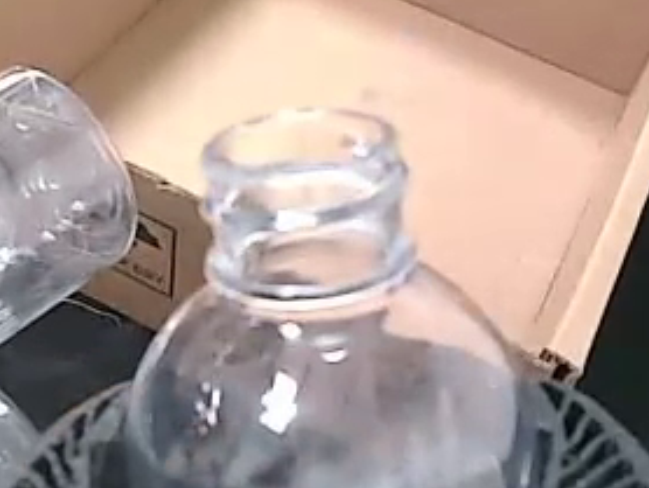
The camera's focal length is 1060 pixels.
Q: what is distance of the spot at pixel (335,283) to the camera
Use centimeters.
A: 10.6
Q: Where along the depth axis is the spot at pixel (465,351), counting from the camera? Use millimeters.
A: 110
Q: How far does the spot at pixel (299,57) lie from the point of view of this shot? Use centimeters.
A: 32.4
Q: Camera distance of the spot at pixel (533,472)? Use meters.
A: 0.110
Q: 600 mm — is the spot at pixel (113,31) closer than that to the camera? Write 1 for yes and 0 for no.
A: 1
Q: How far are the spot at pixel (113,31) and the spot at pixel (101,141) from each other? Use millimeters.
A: 125
